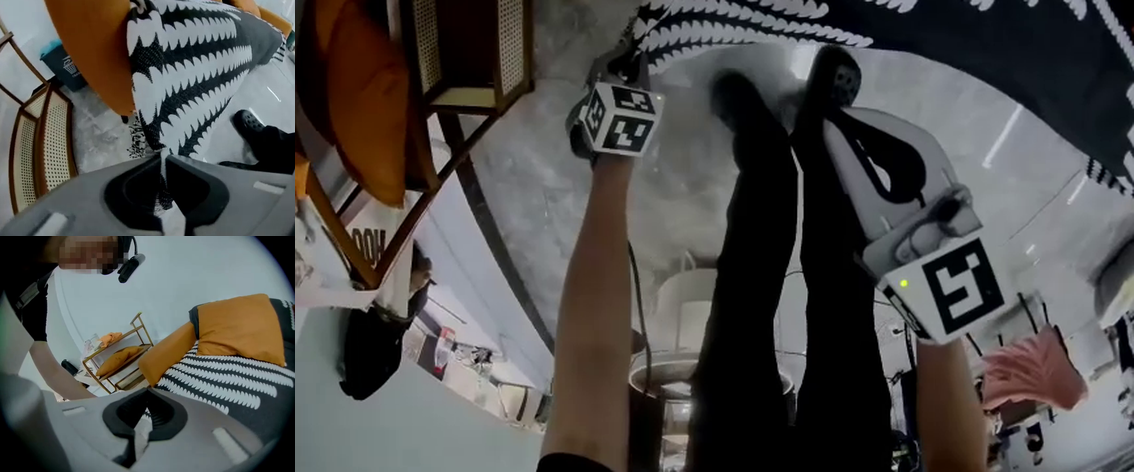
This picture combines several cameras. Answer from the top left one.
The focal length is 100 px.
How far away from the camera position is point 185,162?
3.36 inches

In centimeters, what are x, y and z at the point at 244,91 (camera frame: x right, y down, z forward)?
(55.7, -14.6, 41.6)

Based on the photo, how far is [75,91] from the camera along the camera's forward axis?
0.612 metres

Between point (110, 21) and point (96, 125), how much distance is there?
0.480m

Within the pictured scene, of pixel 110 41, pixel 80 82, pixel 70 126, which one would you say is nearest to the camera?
pixel 110 41

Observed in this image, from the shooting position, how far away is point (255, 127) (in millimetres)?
289

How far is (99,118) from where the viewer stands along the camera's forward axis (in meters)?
0.505

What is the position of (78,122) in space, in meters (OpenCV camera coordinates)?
(-0.378, 0.032, 0.510)

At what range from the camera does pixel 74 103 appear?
0.571 meters

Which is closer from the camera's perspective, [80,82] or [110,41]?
[110,41]

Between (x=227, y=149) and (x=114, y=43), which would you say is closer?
(x=114, y=43)

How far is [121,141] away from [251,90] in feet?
2.591

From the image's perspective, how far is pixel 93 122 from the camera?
0.500 m

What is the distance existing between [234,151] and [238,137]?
0.238ft

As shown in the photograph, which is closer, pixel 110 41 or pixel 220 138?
pixel 110 41

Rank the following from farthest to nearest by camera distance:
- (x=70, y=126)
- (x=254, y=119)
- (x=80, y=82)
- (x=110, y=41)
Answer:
(x=80, y=82) > (x=70, y=126) > (x=254, y=119) > (x=110, y=41)

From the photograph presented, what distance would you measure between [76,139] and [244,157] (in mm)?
792

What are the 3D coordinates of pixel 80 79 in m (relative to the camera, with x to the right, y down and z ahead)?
(-0.432, -0.233, 0.569)

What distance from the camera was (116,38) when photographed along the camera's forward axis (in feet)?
0.339

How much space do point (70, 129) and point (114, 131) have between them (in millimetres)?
255

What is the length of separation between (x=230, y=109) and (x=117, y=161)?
57.5 centimetres

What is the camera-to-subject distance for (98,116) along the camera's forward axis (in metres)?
0.511

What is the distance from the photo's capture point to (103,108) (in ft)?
1.745
